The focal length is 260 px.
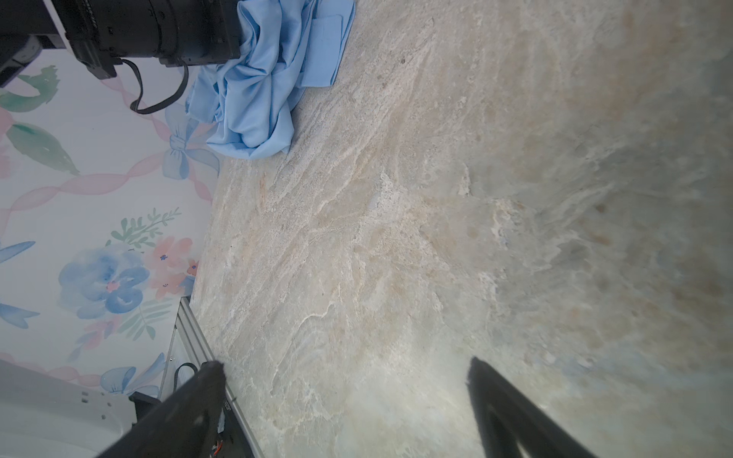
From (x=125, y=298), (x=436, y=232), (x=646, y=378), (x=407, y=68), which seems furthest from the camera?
(x=125, y=298)

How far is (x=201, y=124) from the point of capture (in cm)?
55.6

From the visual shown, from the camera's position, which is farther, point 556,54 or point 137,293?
point 137,293

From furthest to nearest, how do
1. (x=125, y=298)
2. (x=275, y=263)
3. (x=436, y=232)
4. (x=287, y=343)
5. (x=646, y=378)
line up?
1. (x=125, y=298)
2. (x=275, y=263)
3. (x=287, y=343)
4. (x=436, y=232)
5. (x=646, y=378)

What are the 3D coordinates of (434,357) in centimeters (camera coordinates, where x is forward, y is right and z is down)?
(20.4, 6.8, 9.6)

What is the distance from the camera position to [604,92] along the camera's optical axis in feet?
0.502

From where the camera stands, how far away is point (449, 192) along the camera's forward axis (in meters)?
0.211

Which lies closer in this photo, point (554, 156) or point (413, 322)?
point (554, 156)

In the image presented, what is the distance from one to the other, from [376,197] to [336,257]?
0.078 metres

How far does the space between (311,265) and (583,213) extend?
0.255 meters

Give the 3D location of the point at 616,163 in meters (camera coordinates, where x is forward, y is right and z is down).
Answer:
(0.147, 0.154, -0.035)

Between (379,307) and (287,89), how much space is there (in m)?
0.277

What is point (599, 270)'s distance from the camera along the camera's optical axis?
0.147 m

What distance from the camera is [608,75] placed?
0.502 feet

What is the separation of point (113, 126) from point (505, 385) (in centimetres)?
64.1

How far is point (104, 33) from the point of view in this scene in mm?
206

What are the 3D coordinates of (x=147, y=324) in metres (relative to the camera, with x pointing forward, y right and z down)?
(0.592, -0.462, 0.208)

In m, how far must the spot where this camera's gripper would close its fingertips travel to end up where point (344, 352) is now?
0.186

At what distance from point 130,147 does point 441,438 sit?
24.91 inches

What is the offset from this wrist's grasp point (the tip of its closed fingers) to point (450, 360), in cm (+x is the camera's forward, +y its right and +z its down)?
(10.1, 7.9, 4.4)

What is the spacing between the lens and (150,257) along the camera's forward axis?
0.557m

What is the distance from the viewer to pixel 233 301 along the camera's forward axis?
1.457 feet

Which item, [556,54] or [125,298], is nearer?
[556,54]

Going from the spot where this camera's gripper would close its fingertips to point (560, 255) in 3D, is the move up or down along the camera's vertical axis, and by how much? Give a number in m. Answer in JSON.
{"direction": "up", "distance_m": 0.035}

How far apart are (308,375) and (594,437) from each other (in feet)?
0.810

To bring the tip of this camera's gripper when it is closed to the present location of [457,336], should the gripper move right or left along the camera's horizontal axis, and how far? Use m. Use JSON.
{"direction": "right", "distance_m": 0.084}

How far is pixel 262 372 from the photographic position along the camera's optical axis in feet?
1.188
